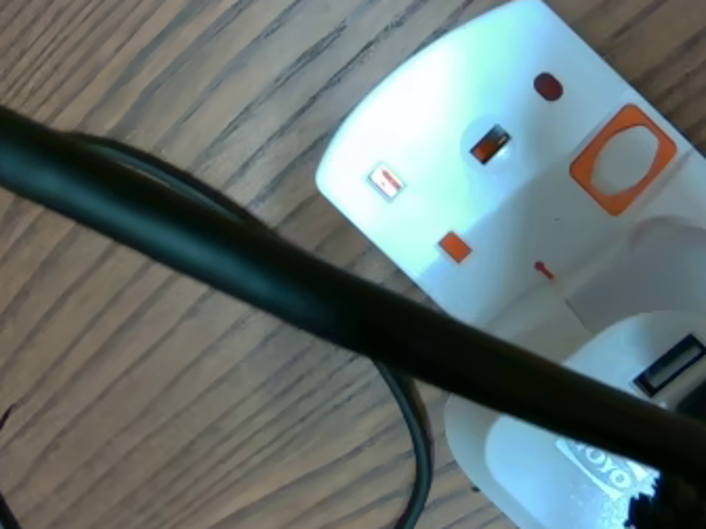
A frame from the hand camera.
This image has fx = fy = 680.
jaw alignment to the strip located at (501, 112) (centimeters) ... right: 4 and up: 3
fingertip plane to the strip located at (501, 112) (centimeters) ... 7
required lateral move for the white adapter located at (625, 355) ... right
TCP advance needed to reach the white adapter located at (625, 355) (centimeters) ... 3
